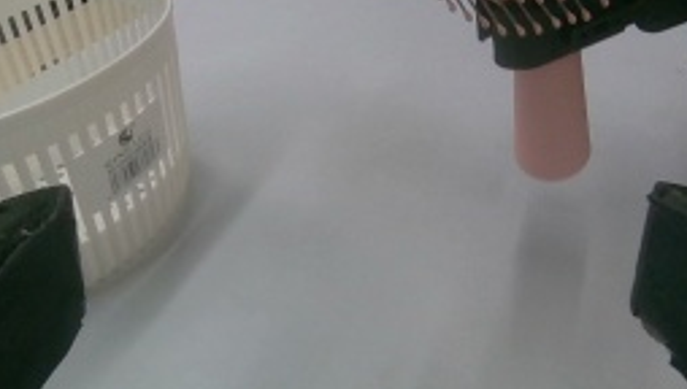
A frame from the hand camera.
Is the spot at pixel (312,379) or the spot at pixel (423,41) the nearer one? Return JSON. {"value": "spot at pixel (312,379)"}
What's the depth of the spot at pixel (193,141) in this frame in inches? Return JSON. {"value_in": 13.3}
Which sits further from the lens, the spot at pixel (96,185) or the spot at pixel (9,276)? Return JSON. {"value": "spot at pixel (96,185)"}
I want to know how far the spot at pixel (312,379) is from the spot at pixel (423,41). Answer in inches. Return JSON. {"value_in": 11.2}
Tell me the distance from the viewpoint to the spot at pixel (217,122). Answer in inches. Return JSON. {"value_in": 13.9}
Estimate how far from the lens the spot at pixel (618,52) is. Answer in inches. Return JSON. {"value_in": 16.9}
